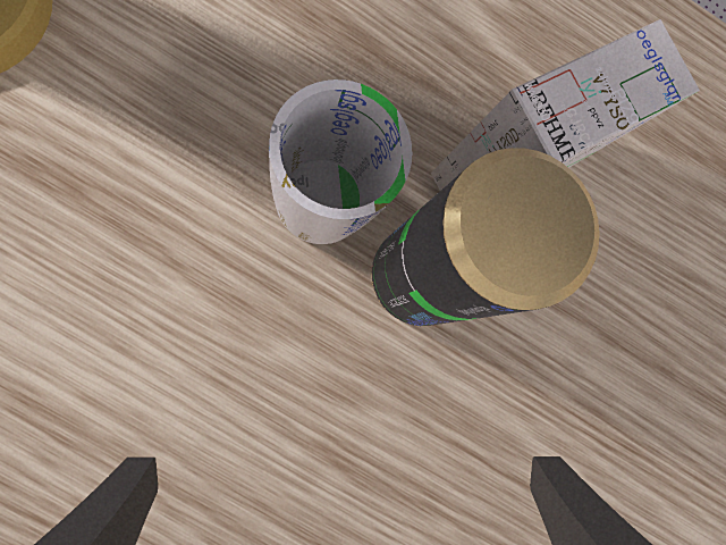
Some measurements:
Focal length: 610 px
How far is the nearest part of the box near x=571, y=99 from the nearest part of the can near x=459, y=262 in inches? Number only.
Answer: 0.4
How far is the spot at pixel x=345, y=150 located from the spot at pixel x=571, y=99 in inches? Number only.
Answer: 4.5
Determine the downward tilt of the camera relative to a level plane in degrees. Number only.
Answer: 78
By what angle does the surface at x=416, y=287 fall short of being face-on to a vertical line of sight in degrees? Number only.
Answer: 90
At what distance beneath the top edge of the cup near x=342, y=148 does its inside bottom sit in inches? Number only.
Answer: 3.1
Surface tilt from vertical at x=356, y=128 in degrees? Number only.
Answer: 3
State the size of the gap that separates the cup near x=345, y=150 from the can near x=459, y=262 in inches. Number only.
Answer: 0.4
